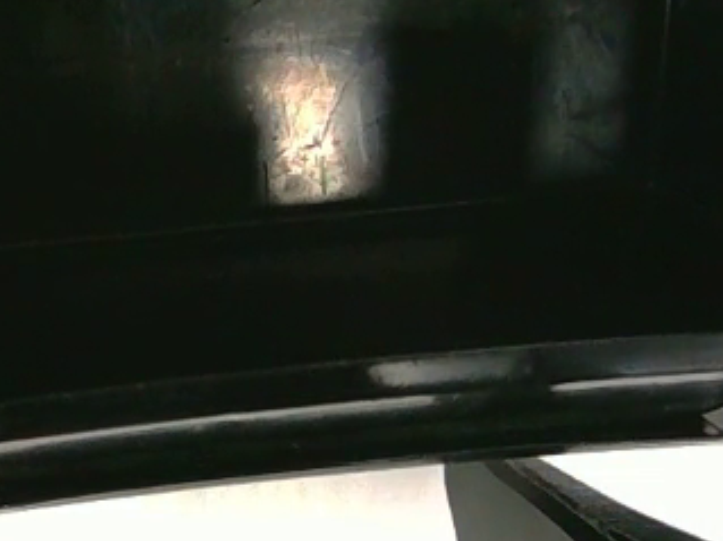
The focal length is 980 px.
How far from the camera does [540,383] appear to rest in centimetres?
10.0

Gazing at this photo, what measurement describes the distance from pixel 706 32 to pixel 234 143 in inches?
2.29

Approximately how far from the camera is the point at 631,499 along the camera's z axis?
16.2 centimetres

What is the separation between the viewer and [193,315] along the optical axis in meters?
0.106

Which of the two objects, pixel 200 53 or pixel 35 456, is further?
pixel 200 53

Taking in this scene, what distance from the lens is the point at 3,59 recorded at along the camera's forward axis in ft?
0.379

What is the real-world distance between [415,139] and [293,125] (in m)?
0.016

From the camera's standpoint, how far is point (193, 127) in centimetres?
12.4

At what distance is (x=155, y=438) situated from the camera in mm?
89

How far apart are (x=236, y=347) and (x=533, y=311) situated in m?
0.031

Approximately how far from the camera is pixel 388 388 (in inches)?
3.79

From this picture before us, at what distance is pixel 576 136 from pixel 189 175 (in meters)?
0.050

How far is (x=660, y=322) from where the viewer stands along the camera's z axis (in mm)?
105

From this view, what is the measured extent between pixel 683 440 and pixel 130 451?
58mm

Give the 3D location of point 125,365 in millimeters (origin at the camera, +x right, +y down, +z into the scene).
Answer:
(-23, 9, 94)

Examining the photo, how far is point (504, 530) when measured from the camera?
128 mm

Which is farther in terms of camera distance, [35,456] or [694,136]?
[694,136]

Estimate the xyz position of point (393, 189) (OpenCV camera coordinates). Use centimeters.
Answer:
(0.3, -1.0, 13.3)

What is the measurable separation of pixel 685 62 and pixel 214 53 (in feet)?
0.192

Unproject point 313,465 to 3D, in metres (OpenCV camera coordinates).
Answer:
(-0.005, 0.019, 0.097)
